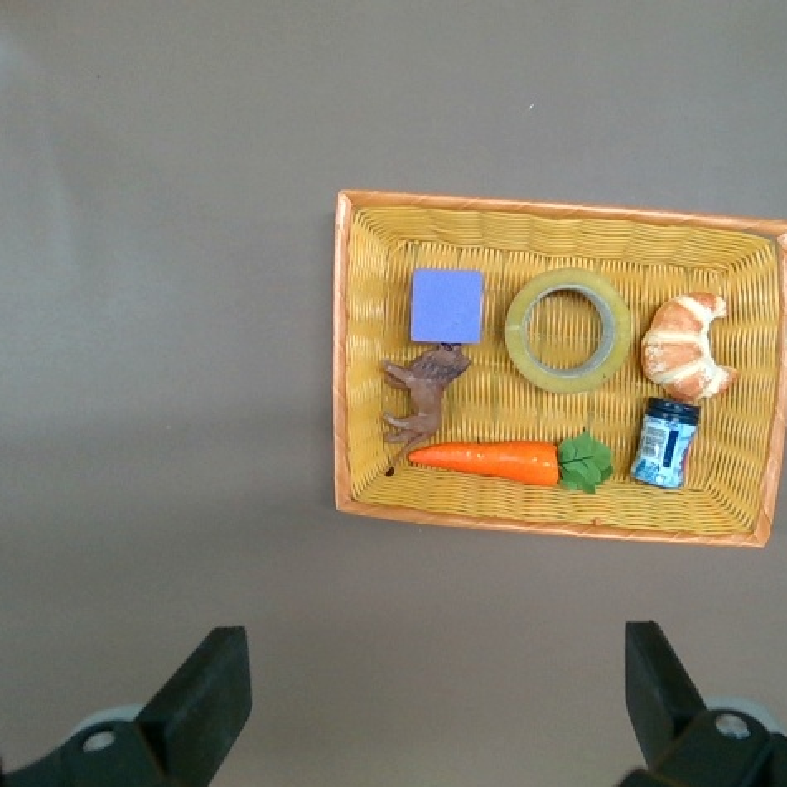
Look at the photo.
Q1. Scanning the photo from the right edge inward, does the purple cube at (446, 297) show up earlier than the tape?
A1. no

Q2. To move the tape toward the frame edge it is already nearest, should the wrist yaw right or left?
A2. left

